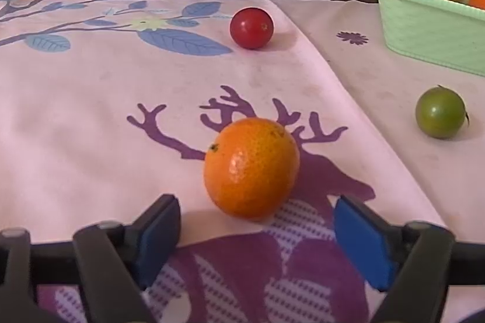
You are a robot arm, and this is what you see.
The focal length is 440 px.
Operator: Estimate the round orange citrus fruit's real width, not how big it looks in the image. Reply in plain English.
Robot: The round orange citrus fruit is approximately 3.4cm in width.
